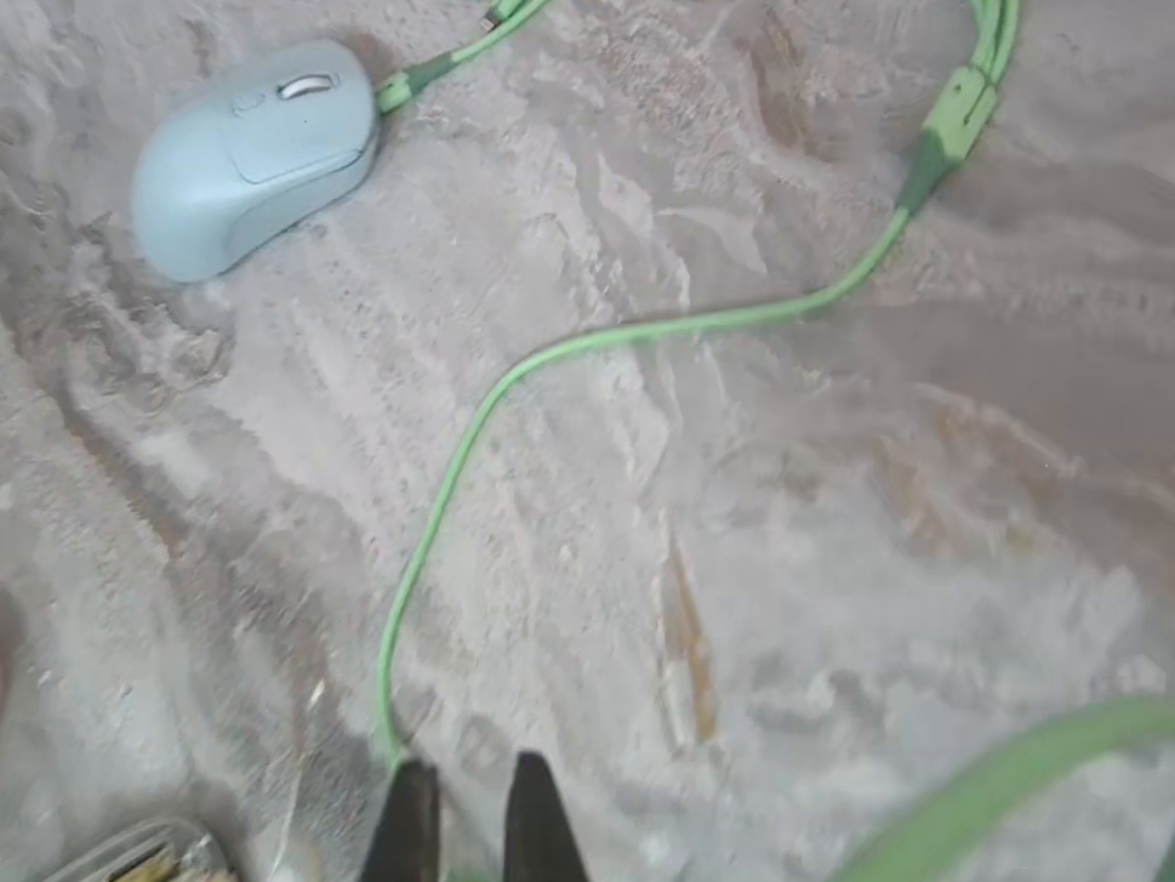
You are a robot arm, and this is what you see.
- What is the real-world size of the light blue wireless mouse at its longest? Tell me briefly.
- Somewhere around 4.0 in.
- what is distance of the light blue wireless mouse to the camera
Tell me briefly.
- Roughly 11.1 in from the viewpoint.
